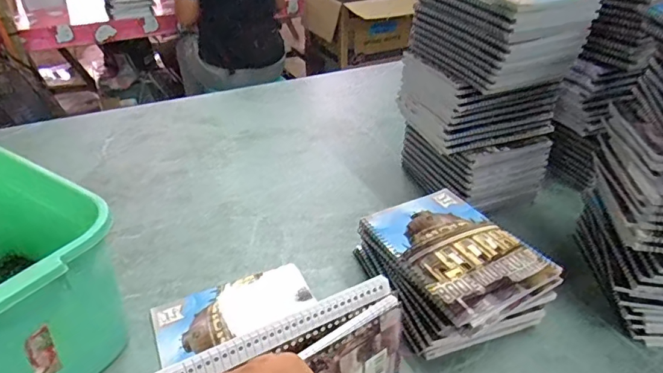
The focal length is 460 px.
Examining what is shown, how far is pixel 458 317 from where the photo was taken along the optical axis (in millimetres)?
481

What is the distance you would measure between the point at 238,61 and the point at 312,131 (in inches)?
38.80

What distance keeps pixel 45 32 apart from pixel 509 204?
1.92 metres

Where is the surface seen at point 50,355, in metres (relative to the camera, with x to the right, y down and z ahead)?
(-0.276, 0.166, 0.450)

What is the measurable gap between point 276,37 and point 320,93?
872 mm

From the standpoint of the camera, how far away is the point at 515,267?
53.4cm

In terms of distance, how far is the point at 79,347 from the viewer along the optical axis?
1.588 ft

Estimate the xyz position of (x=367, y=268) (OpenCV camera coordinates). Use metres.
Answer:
(0.051, 0.115, 0.642)

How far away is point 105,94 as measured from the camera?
2.33 meters

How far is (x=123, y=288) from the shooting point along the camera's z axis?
2.047ft

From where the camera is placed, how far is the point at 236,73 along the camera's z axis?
6.258 feet

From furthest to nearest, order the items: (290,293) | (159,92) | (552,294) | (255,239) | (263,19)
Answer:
(159,92), (263,19), (255,239), (290,293), (552,294)

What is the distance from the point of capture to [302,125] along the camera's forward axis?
1.05 metres

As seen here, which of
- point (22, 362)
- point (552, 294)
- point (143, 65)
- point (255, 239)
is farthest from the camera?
point (143, 65)

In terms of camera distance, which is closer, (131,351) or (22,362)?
(22,362)

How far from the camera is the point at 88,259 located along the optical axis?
45.9cm

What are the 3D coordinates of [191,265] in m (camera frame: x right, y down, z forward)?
(-0.205, 0.115, 0.669)

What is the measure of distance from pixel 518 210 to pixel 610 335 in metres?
0.24

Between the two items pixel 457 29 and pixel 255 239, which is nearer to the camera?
pixel 457 29

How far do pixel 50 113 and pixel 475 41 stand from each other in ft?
6.14

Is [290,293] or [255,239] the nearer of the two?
[290,293]

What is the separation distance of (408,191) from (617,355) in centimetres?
39.2

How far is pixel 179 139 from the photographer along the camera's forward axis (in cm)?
100.3
